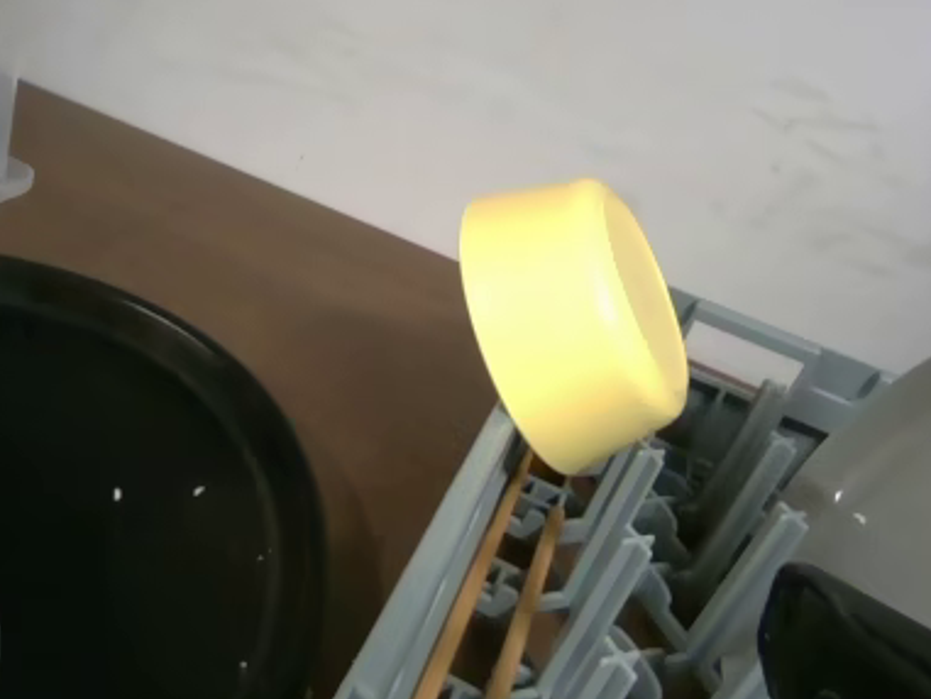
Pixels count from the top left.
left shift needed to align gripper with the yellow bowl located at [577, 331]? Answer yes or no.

No.

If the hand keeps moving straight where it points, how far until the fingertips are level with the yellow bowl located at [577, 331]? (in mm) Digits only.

135

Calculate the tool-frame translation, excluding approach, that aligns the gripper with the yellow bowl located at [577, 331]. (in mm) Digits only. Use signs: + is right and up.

(60, -30)

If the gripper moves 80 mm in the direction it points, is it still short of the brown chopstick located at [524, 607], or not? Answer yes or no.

Yes.

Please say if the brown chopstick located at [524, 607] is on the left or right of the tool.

right

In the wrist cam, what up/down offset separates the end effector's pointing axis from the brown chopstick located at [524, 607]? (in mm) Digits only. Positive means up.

-166

